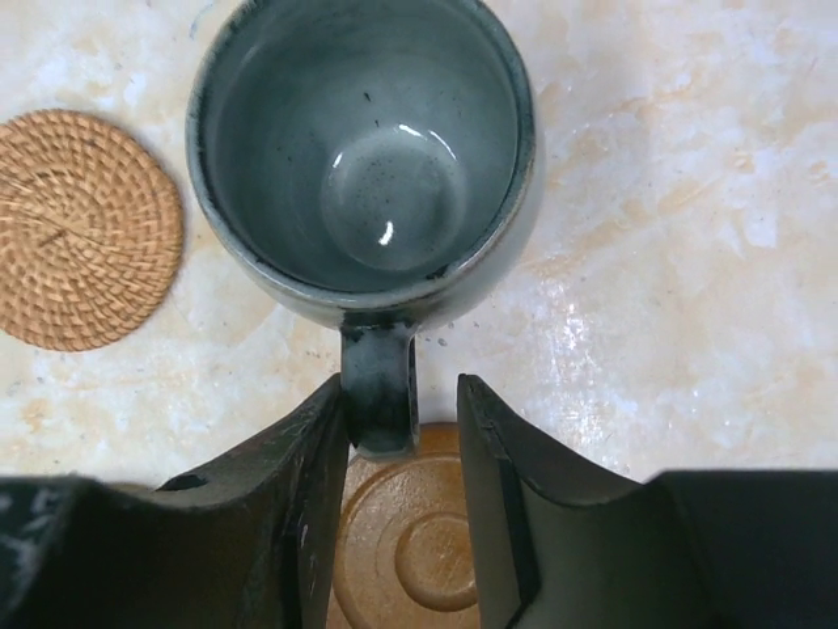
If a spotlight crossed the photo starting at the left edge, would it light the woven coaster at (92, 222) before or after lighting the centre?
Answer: before
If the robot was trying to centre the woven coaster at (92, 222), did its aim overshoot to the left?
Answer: no
